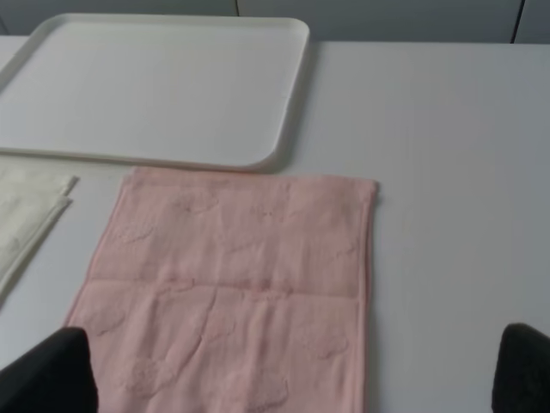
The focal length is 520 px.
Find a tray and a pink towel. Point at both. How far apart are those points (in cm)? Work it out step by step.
Tray: pixel (154, 85), depth ~ 60.1 cm
Pink towel: pixel (241, 285), depth ~ 41.9 cm
Offset in the image plane ~ 23.0 cm
Depth offset = 60.1 - 41.9 = 18.2 cm
Straight-line distance = sqrt(offset in the image plane**2 + depth offset**2) = sqrt(23.0**2 + 18.2**2) = 29.3 cm
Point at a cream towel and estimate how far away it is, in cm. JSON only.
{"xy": [25, 214], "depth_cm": 49.3}
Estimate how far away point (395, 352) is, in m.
0.373
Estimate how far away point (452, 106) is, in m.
0.541
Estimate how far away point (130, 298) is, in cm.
42.2
